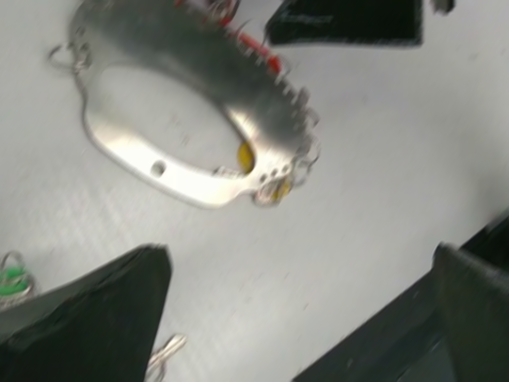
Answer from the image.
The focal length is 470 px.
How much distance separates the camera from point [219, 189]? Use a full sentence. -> In this image, the depth of point [219, 189] is roughly 32.7 cm.
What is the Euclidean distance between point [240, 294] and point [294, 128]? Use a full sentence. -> As the crow flies, point [240, 294] to point [294, 128] is 13.0 cm.
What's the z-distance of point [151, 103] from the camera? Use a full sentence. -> Point [151, 103] has a depth from the camera of 31.5 cm.
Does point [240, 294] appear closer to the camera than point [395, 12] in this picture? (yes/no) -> No
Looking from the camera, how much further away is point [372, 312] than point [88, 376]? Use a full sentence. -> Along the viewing axis, point [372, 312] lies beyond point [88, 376] by 27.9 cm.
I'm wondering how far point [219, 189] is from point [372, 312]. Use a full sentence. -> Going straight from point [372, 312] to point [219, 189] covers 16.7 cm.
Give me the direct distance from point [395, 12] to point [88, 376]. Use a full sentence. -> The distance of point [395, 12] from point [88, 376] is about 19.3 cm.
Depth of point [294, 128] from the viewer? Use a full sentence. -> Seen from the camera, point [294, 128] lies at a depth of 35.5 cm.
